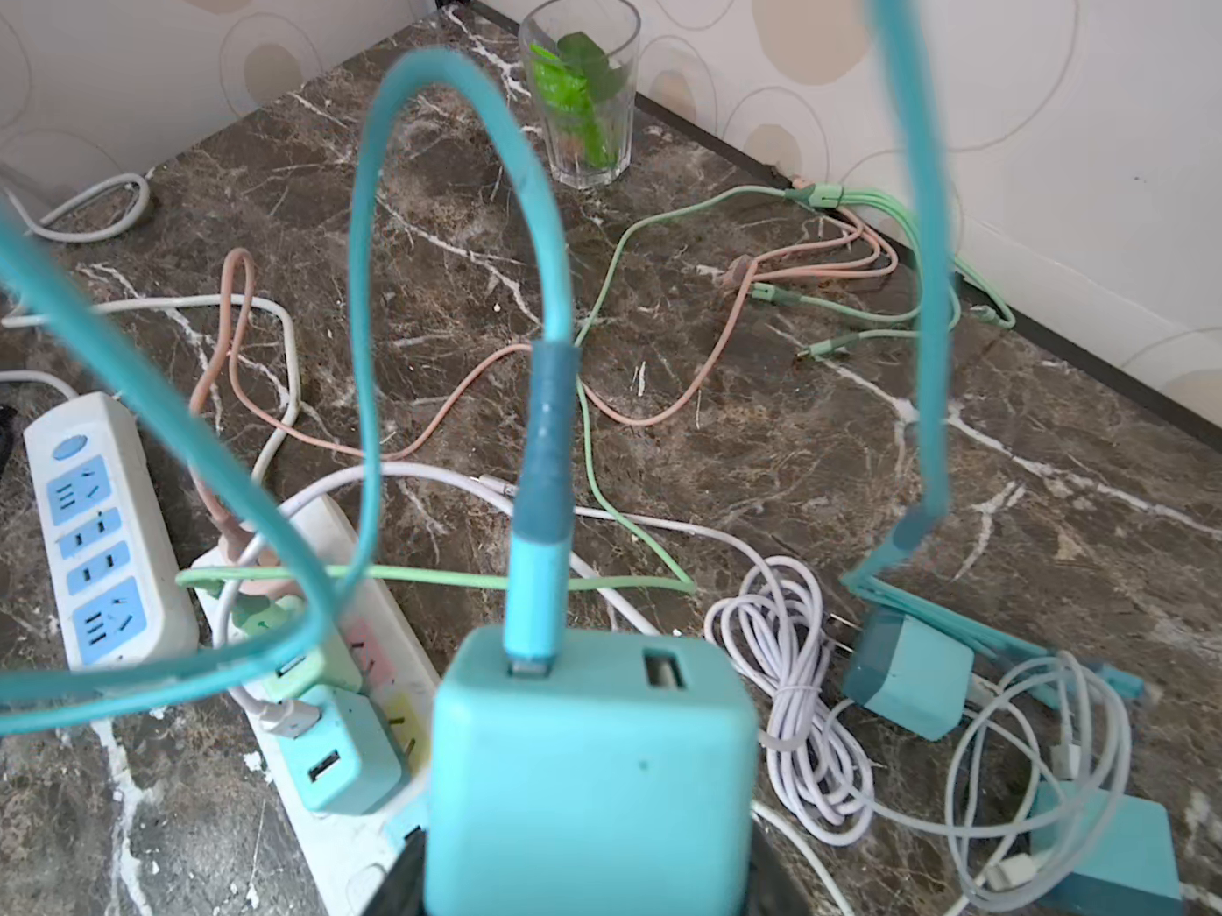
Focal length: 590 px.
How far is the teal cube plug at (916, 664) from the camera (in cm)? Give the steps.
True span ~ 4.4 cm
Endpoints: (889, 719), (934, 628)
Span in pixels = sqrt((934 - 889)**2 + (719 - 628)**2) = 102 px
Distance from the camera = focal length * true span / span in pixels = 590 * 4.4 / 102 = 25.5 cm
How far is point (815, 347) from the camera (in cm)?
36.5
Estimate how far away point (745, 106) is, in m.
0.47
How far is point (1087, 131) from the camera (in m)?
0.33
